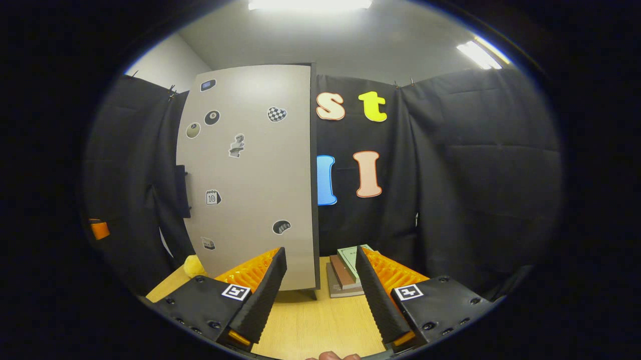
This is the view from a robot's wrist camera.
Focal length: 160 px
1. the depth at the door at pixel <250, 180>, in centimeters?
32.3 centimeters
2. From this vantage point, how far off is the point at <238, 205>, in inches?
12.7 inches
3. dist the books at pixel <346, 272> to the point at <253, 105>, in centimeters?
73.4 centimeters
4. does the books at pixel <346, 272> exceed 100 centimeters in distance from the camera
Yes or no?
no
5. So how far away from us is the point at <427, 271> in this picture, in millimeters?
665 millimeters
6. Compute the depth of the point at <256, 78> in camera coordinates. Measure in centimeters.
28.4 centimeters
